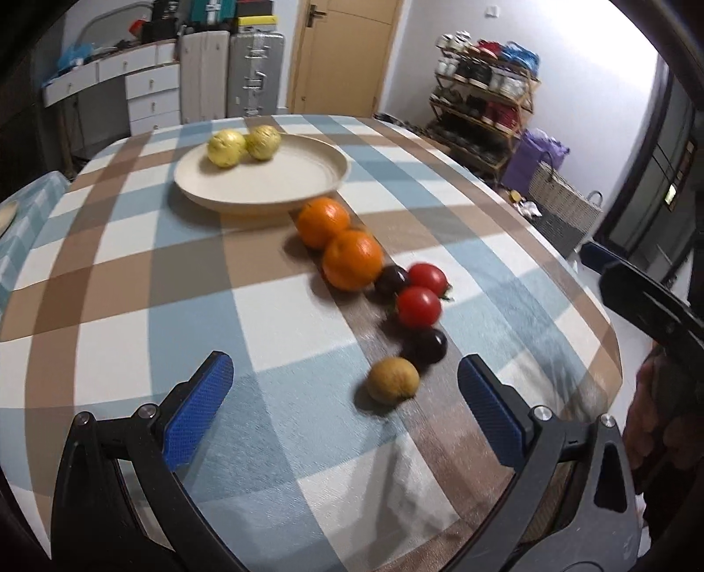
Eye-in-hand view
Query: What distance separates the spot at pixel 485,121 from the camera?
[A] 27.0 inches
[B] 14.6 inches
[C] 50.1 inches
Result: C
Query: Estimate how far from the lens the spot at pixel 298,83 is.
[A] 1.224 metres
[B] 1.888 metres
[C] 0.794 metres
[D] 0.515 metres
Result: B
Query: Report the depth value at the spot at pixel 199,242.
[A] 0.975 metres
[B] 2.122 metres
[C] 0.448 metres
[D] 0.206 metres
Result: D
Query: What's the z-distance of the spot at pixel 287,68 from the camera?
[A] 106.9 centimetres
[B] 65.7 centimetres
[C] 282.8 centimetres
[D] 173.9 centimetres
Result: D
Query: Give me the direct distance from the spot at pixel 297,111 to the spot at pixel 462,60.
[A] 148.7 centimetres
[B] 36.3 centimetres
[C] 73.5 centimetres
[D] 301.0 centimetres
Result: A
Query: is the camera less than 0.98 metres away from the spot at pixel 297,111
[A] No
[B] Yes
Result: A
